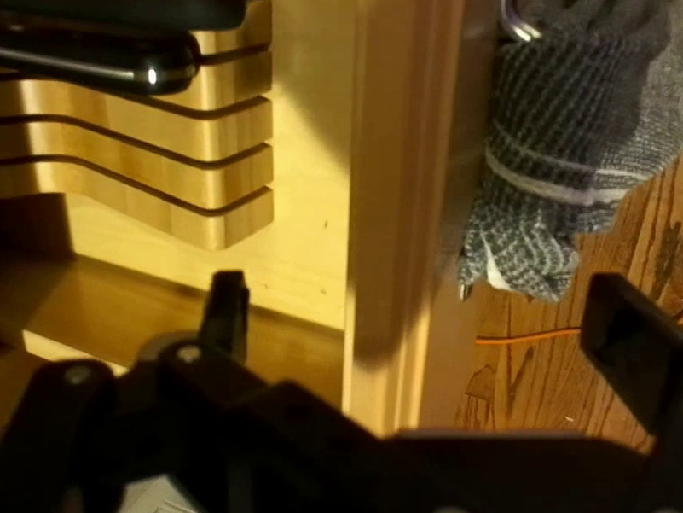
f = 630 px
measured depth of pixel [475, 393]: 1263mm.
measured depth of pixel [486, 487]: 88mm.
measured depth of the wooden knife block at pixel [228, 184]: 284mm.
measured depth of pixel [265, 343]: 322mm.
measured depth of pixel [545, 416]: 1218mm.
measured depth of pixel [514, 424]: 1255mm.
